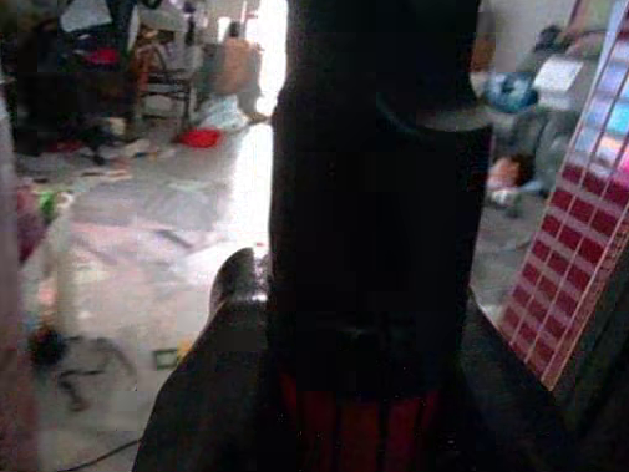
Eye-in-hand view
Given the red handle @ (x=353, y=450) and point (x=608, y=101), return the one closer to the camera.
The red handle @ (x=353, y=450)
Given point (x=304, y=384) and point (x=584, y=283), return the one closer to the camera.
Point (x=304, y=384)
what depth is point (x=593, y=396) at
Answer in meters.
0.901 meters
